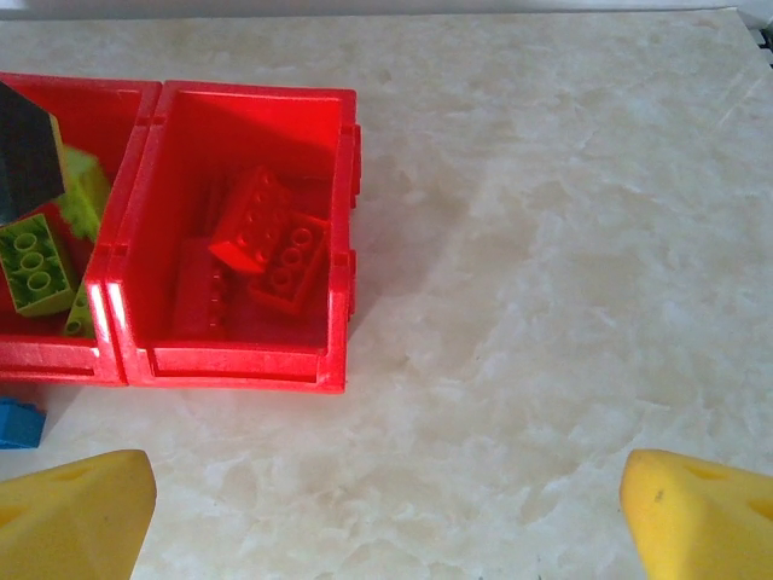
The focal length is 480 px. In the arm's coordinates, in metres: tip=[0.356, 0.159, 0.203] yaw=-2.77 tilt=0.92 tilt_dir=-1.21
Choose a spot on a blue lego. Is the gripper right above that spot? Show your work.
Blue lego: pixel (18, 423)
Spot straight below the gripper: (380, 512)
Offset right in the image ≈ -0.199 m
Offset up in the image ≈ 0.043 m
Image right, in the arm's axes = (cos(yaw), sin(yaw)) = (cos(-2.77), sin(-2.77)) = (-0.932, -0.363)
Image up, in the arm's axes = (-sin(yaw), cos(yaw)) = (0.363, -0.932)
Move = offset right × image right + offset up × image up = -0.199 × (-0.932, -0.363) + 0.043 × (0.363, -0.932) = (0.201, 0.032) m
New position = tip + move = (0.356, 0.159) + (0.201, 0.032) = (0.557, 0.191) m
Distance to move = √(0.201² + 0.032²) = 0.204 m
Lined up (within 0.02 m)? 0.204 ≥ 0.02, so no
